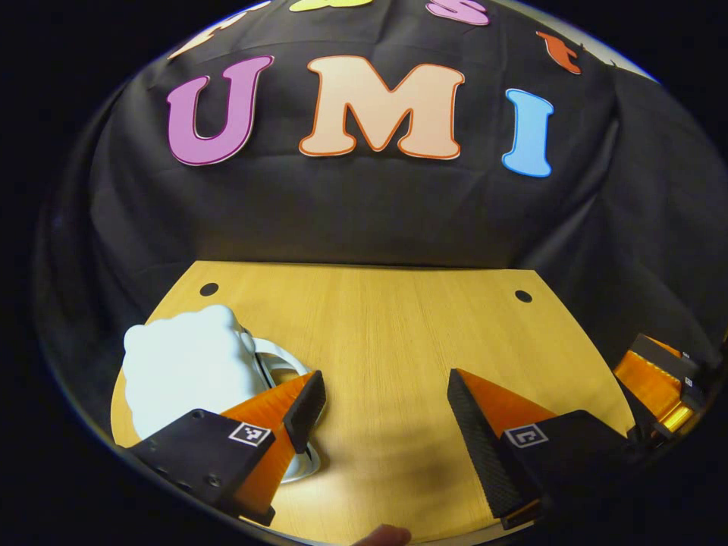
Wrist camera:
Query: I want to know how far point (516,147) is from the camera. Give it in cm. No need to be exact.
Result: 43 centimeters.
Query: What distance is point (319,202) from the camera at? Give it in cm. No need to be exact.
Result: 53 centimeters.
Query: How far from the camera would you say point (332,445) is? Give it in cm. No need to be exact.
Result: 26 centimeters.
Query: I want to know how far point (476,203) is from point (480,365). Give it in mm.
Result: 428 millimeters.
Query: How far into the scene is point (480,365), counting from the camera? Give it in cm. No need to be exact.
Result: 38 centimeters.
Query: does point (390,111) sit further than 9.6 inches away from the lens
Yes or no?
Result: Yes.
